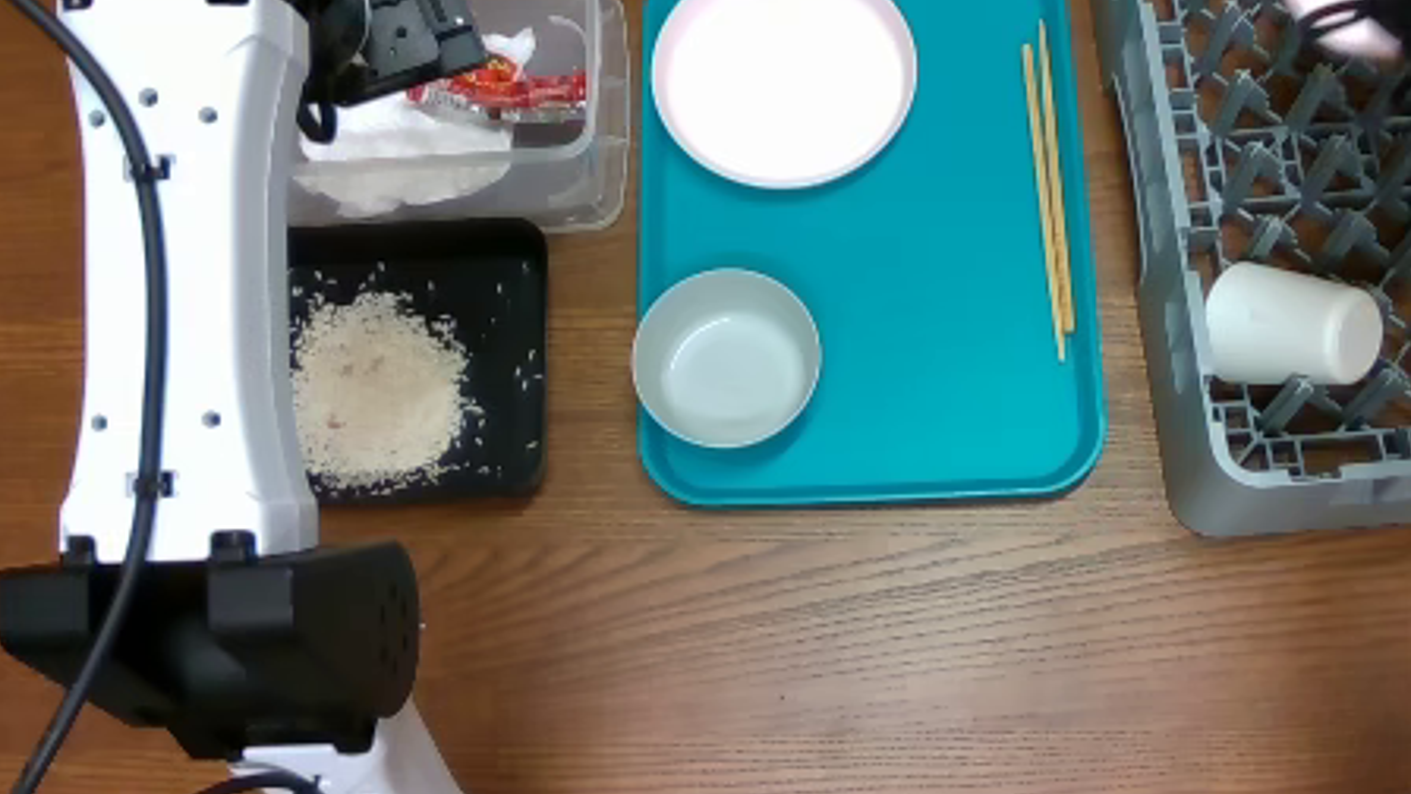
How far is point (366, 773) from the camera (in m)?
0.54
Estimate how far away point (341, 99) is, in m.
0.63
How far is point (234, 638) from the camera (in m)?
0.42
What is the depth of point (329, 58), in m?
0.58
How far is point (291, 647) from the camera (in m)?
0.43
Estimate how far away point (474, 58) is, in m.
0.66
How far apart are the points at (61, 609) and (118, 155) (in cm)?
13.6
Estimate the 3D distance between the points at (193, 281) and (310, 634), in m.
0.11
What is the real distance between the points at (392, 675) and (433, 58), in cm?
27.5
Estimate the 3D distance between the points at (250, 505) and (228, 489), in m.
0.008
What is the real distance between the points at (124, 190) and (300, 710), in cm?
18.2
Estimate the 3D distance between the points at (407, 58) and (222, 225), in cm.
21.4
